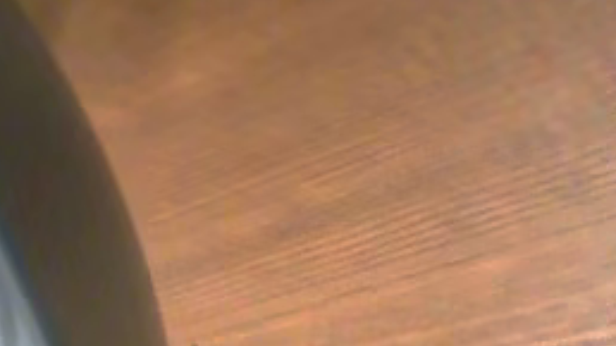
- How far is pixel (163, 46) from where the picture was taken? [inches]
- Close to 8.8 inches.
- How far is pixel (397, 180) from where the picture was taken? [inches]
- Close to 8.5 inches.
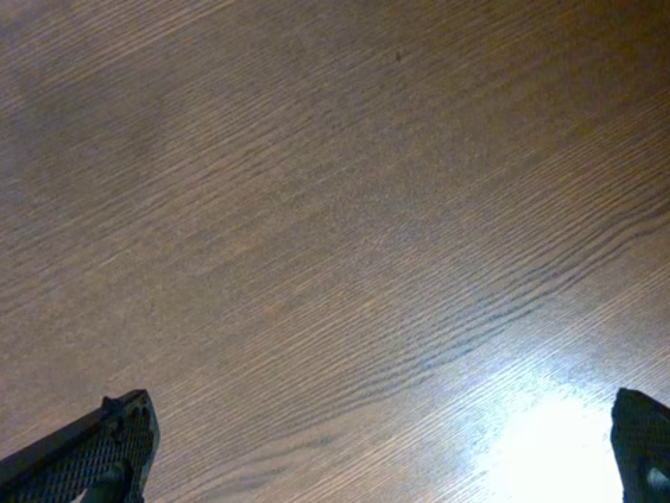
- How far is pixel (152, 91) from where the picture was taken? [inches]
- Close to 11.6 inches.
- How far is pixel (117, 92) from where the picture was taken? [inches]
- Close to 11.6 inches.
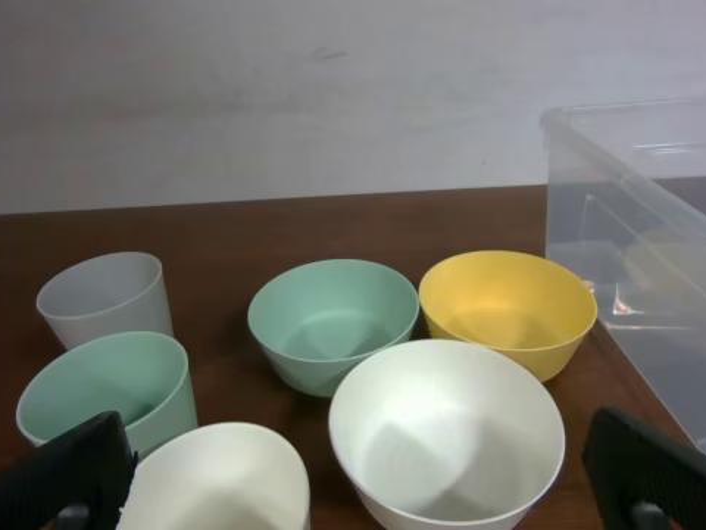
- How far is pixel (418, 477) from where the picture was taken? [inches]
- Close to 10.2 inches.
- How far is pixel (511, 199) from where the picture was taken? [inches]
- Close to 22.6 inches.
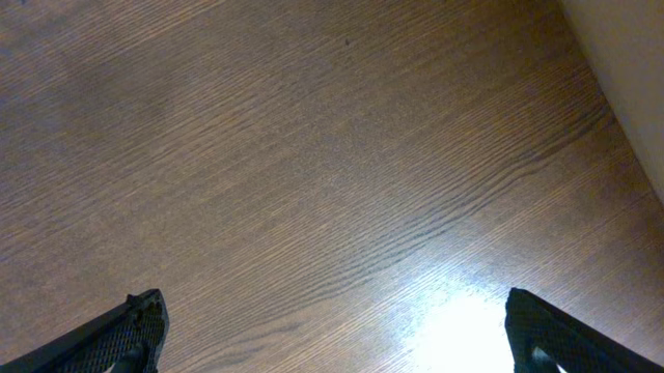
- How far is pixel (134, 126) from where the picture was taken? [inches]
- Close to 11.0 inches.
- How far is pixel (313, 81) from where the picture was taken? [inches]
- Close to 11.7 inches.
